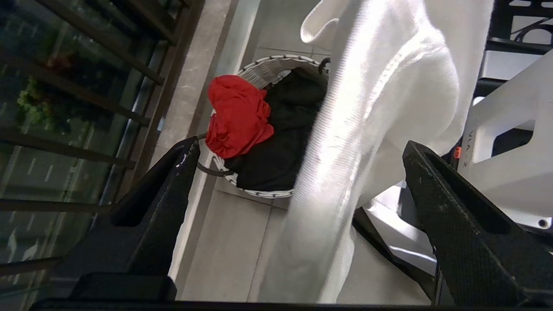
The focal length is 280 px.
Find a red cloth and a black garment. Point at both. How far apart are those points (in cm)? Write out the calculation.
Red cloth: at (240, 128), depth: about 65.6 cm
Black garment: at (265, 167), depth: about 67.3 cm
Offset in the image plane: about 10.8 cm
Depth offset = 67.3 - 65.6 = 1.7 cm
Straight-line distance = sqrt(offset in the image plane^2 + depth offset^2) = sqrt(10.8^2 + 1.7^2) = 10.9 cm
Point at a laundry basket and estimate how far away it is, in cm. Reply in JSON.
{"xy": [264, 72], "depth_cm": 72.1}
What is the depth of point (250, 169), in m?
0.687
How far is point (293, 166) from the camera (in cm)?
66.4
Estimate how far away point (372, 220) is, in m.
0.626
